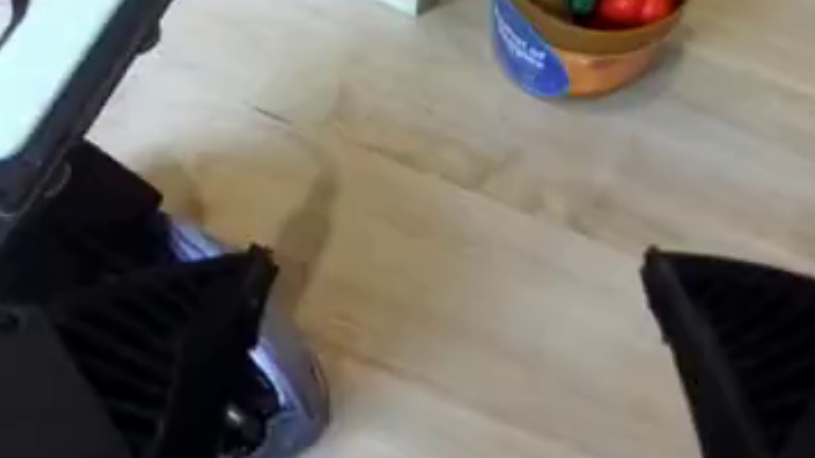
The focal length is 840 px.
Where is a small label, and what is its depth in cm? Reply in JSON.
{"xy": [523, 51], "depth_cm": 56.5}
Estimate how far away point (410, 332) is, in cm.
52.2
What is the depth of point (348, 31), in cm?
62.2
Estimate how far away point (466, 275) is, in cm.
54.2
